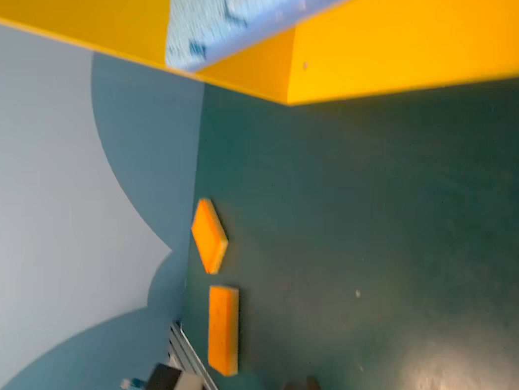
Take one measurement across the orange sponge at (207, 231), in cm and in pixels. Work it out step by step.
Physical size ≈ 12.5 cm
Endpoints: (198, 203), (220, 266)
Apparent size = √((220 − 198)² + (266 − 203)²) = 67 px
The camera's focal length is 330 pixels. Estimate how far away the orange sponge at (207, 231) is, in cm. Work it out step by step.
Depth = focal length × physical size / apparent size = 330 × 12.5 / 67 = 61.6 cm
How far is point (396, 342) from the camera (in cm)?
27.8
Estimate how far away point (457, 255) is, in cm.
24.0
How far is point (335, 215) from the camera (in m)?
0.348
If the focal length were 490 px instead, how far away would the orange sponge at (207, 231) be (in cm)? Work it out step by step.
Depth = focal length × physical size / apparent size = 490 × 12.5 / 67 = 91.4 cm
